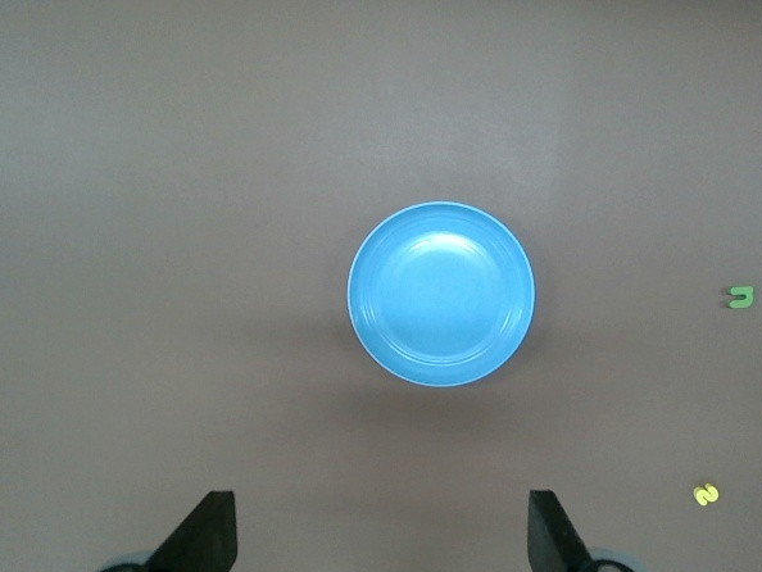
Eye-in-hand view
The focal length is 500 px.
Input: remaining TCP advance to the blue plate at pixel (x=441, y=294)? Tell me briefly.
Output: Roughly 38.5 centimetres.
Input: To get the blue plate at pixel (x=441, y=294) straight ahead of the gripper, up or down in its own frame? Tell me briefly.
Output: The gripper should go up.
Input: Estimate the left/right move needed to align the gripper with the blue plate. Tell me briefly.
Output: Looks like 3.9 centimetres to the right.
